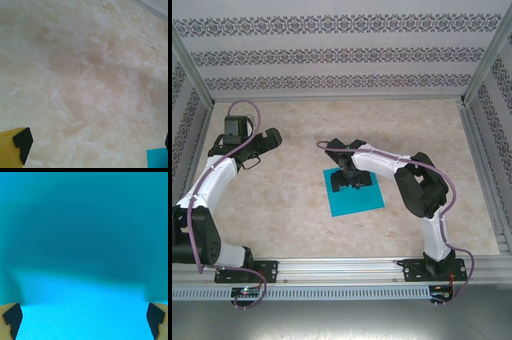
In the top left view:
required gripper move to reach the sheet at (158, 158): right 13 centimeters / down 20 centimeters / forward 13 centimeters
